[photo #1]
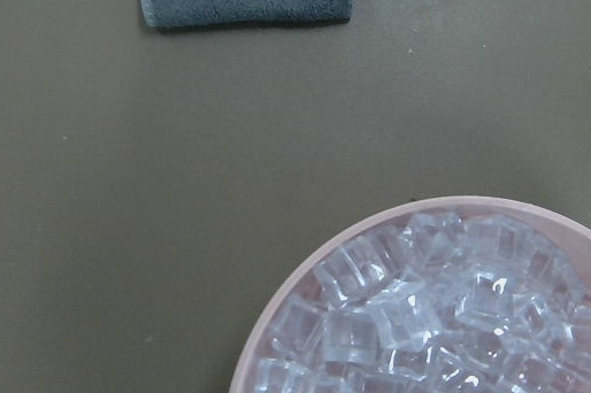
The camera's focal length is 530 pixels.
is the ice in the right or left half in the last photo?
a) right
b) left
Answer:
a) right
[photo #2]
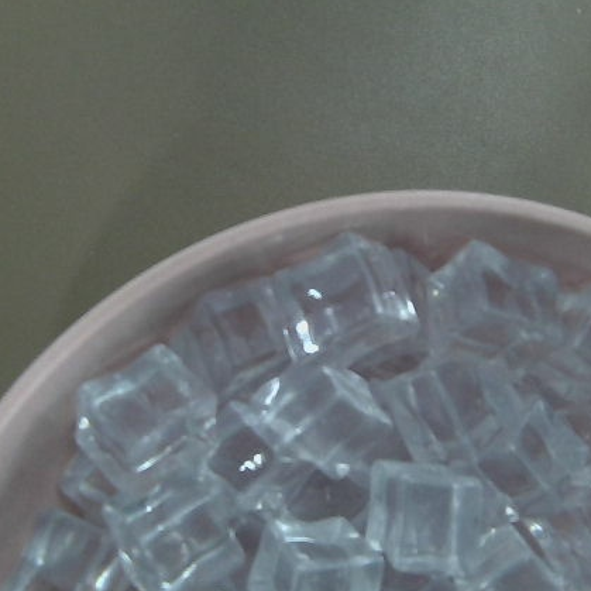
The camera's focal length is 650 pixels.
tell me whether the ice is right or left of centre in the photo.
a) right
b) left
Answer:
b) left
